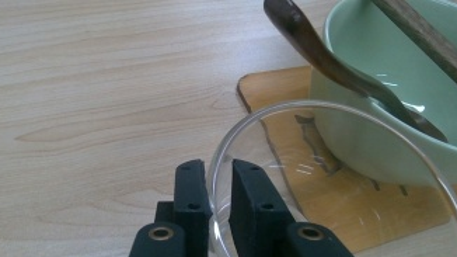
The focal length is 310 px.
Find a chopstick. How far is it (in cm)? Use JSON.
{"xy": [411, 23], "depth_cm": 15.5}
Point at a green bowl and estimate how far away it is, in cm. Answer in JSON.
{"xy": [367, 42], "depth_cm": 19.5}
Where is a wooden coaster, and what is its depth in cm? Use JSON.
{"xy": [376, 212], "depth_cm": 17.6}
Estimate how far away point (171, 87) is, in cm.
21.7
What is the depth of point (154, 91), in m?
0.213
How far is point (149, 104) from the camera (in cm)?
20.7
